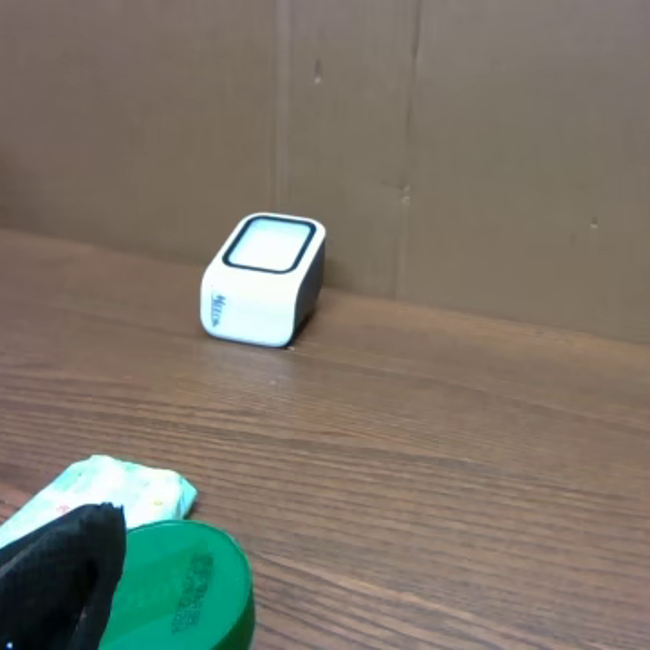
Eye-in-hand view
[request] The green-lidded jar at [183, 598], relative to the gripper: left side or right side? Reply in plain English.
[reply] To bring the tool in line with the green-lidded jar at [183, 598], nudge it left.
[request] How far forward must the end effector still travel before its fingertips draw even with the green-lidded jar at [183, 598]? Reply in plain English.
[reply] The approach-axis offset between the TCP and the green-lidded jar at [183, 598] is 6.8 cm.
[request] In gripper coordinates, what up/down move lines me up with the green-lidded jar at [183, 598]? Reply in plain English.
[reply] The gripper's vertical error to the green-lidded jar at [183, 598], expressed in its own frame, is 9.6 cm down.
